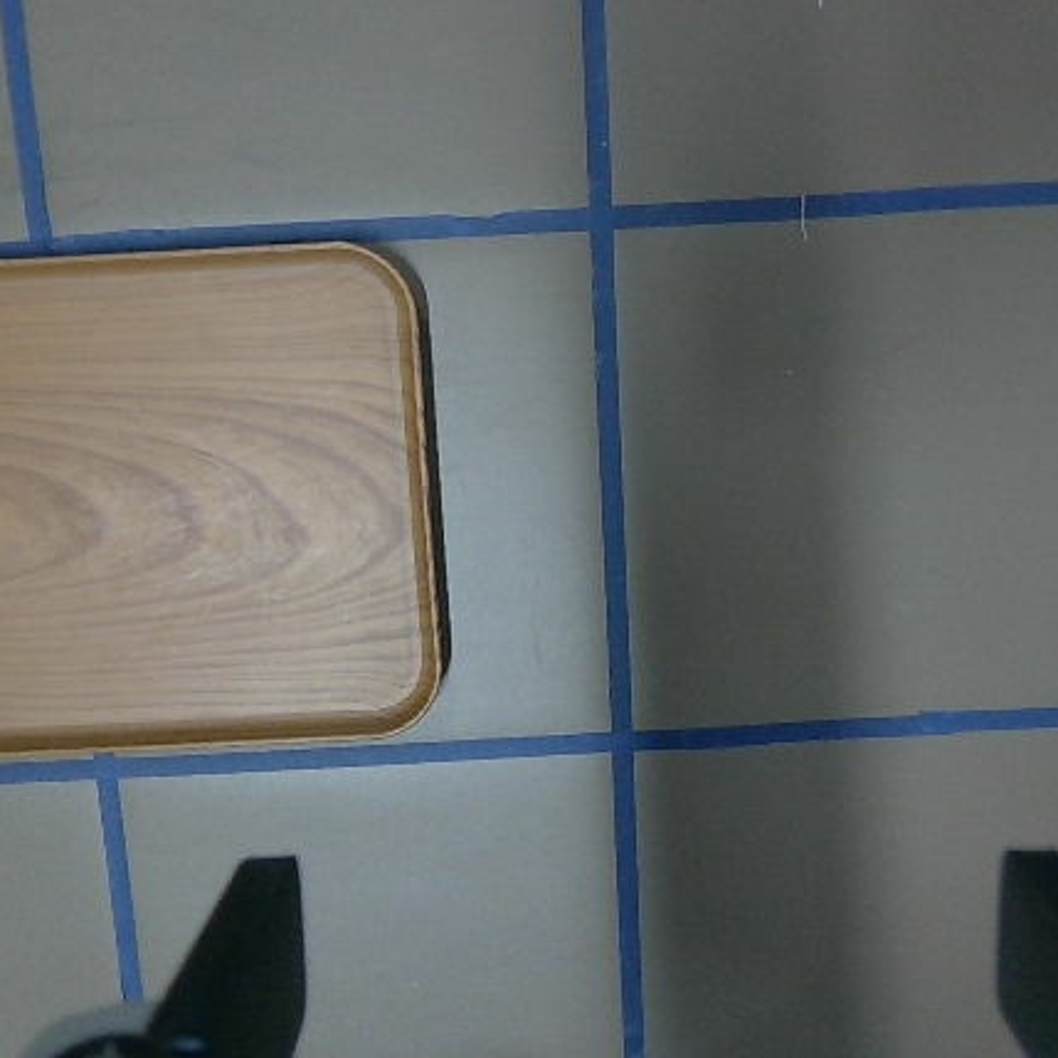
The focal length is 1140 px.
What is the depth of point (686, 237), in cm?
49.7
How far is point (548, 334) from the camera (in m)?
0.503
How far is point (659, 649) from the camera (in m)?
0.527
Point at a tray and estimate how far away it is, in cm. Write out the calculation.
Position in the image: (90, 501)
Edge pixels: (82, 256), (106, 747)
Span in the image = √((106 − 82)² + (747 − 256)²) = 492 px
Real span ≈ 22.5 cm
Depth = focal length × real span / span in the image = 1140 × 22.5 / 492 = 52.1 cm
